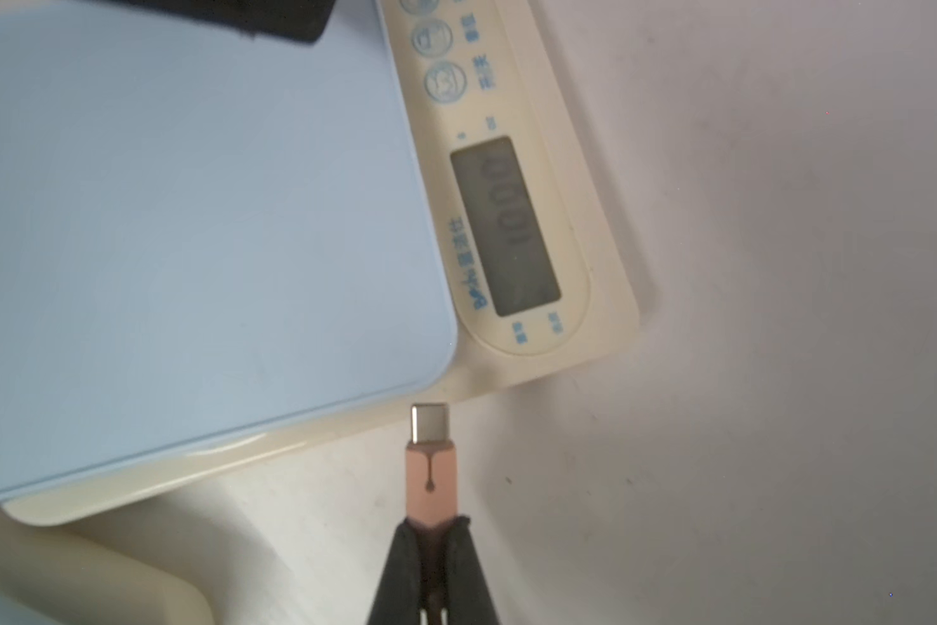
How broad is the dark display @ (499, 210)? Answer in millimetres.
about 21 millimetres
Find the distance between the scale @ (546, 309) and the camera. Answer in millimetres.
about 133 millimetres
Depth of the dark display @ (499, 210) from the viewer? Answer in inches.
about 5.5 inches
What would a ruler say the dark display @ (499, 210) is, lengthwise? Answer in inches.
about 2.1 inches
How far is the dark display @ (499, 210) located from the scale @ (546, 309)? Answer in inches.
about 1.3 inches
